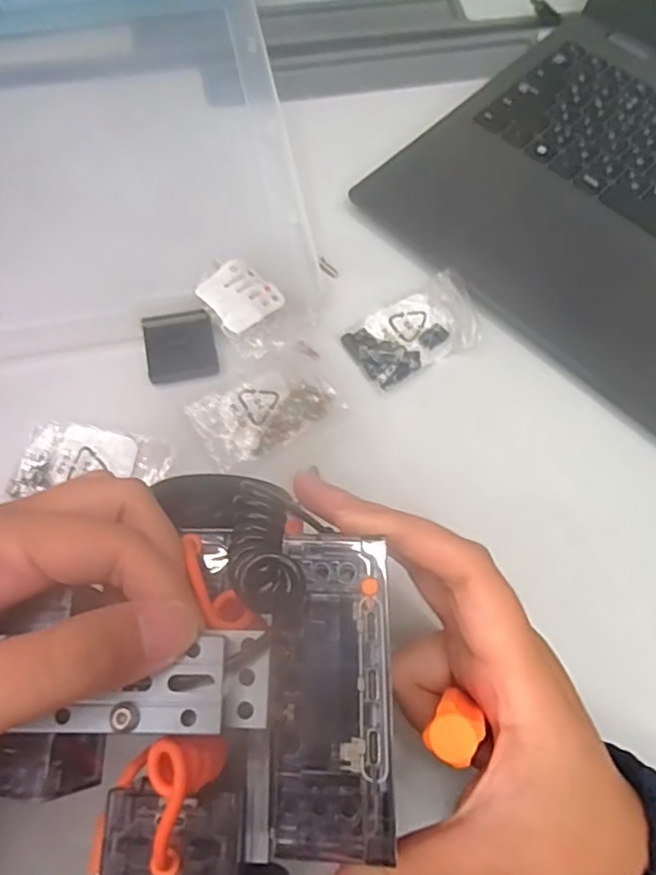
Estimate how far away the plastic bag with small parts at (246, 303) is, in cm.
33.2
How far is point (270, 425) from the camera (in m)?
0.303
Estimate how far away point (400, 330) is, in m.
0.324
